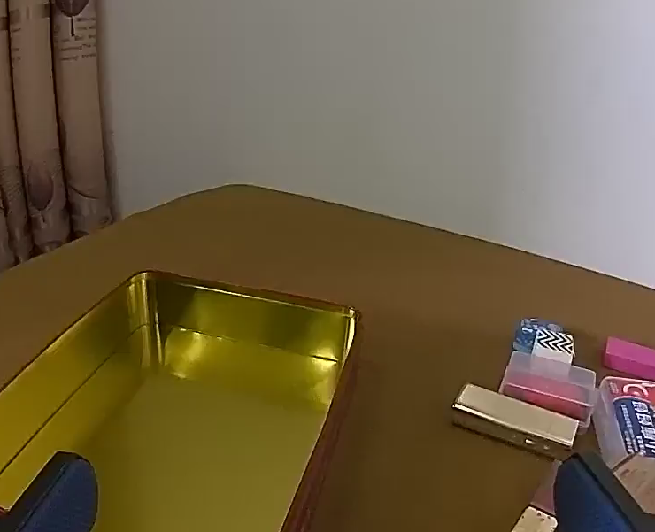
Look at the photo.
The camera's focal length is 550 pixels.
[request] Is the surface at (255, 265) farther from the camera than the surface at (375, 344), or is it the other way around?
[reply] surface at (255, 265)
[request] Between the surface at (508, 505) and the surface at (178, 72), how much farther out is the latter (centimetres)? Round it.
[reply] 57
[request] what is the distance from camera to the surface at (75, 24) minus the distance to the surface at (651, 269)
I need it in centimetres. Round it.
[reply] 31
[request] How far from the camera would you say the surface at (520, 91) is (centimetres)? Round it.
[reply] 59
